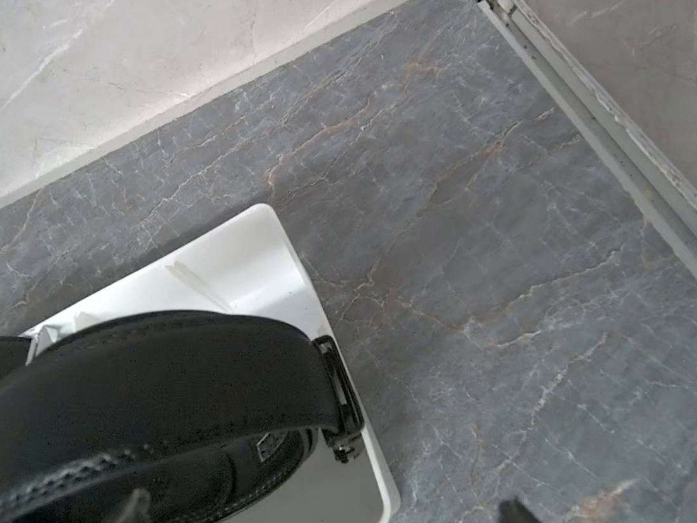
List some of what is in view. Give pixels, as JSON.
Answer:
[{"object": "belts", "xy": [137, 395]}]

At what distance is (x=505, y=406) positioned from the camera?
9.43 inches

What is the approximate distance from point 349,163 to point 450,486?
0.22 m

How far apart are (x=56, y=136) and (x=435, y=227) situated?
0.37m

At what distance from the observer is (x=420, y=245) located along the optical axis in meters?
0.29

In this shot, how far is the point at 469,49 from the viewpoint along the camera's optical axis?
0.36 metres

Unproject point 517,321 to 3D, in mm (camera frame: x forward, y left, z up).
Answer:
(258, -101, -34)

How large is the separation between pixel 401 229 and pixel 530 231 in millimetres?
83

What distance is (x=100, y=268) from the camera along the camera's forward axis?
1.119 ft

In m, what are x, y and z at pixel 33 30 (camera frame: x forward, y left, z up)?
(0.338, 0.254, 0.173)

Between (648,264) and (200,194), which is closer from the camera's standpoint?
(648,264)

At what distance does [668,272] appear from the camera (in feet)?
0.84

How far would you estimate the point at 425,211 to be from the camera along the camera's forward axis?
0.30 m

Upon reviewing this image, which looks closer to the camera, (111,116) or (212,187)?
(212,187)

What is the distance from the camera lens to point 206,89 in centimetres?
41.4

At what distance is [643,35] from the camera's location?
31.1cm

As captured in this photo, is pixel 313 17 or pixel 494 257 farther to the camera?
pixel 313 17

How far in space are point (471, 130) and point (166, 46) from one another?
27.9 centimetres
